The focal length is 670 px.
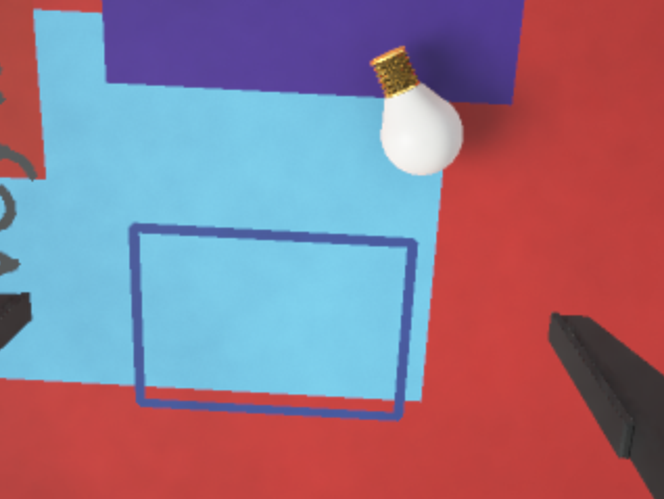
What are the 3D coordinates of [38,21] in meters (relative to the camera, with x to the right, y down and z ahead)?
(-0.093, -0.072, 0.210)

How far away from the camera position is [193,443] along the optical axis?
0.265 meters

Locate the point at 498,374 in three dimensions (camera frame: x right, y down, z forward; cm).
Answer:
(6.1, 4.5, 24.9)

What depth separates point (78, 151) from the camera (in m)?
0.225

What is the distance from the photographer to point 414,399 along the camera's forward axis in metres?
0.254

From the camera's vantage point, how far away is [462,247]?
232mm

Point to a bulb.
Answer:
(414,117)

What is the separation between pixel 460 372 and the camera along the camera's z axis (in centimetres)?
24.9

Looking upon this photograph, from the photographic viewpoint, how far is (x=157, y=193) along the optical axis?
0.752 ft

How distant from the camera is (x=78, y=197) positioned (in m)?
0.231

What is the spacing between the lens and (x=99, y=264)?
240 mm
